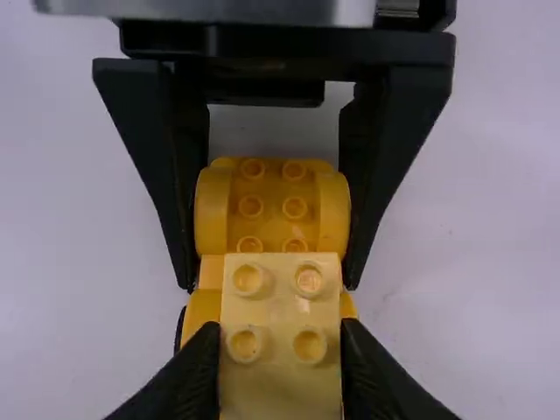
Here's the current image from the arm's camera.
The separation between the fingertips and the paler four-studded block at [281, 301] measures 0.012m.
